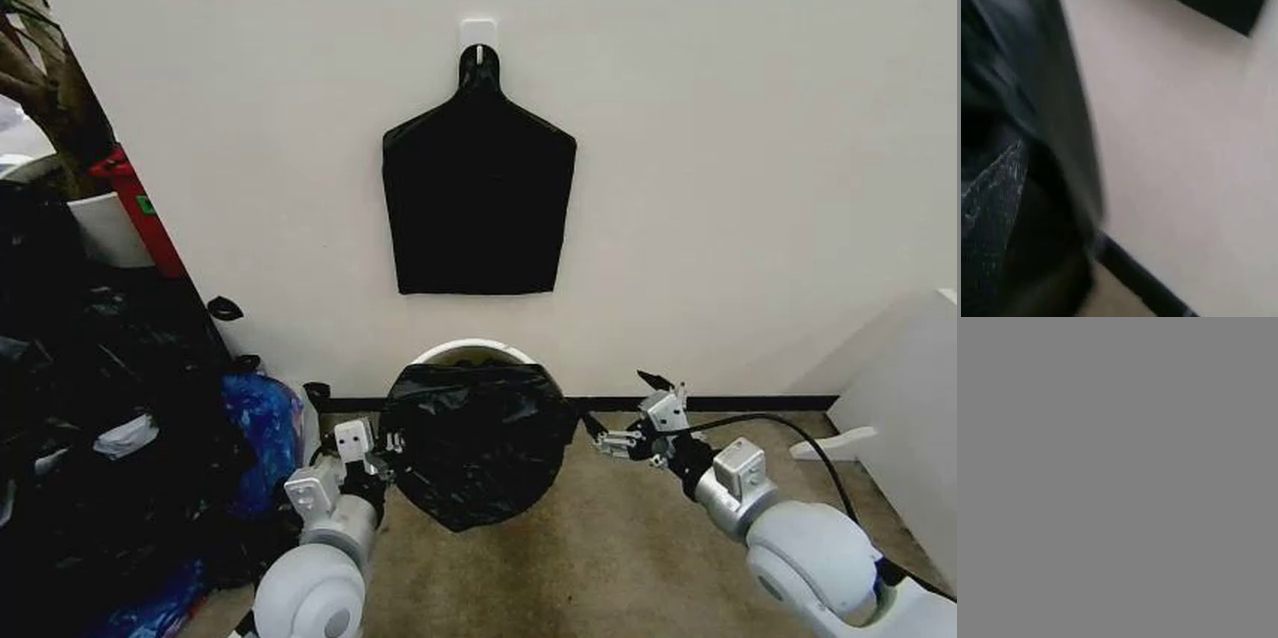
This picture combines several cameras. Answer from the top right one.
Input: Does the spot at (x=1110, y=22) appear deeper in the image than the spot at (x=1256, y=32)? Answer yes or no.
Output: yes
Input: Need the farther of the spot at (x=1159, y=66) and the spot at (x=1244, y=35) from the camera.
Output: the spot at (x=1159, y=66)
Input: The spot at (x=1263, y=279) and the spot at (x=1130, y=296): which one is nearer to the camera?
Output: the spot at (x=1263, y=279)
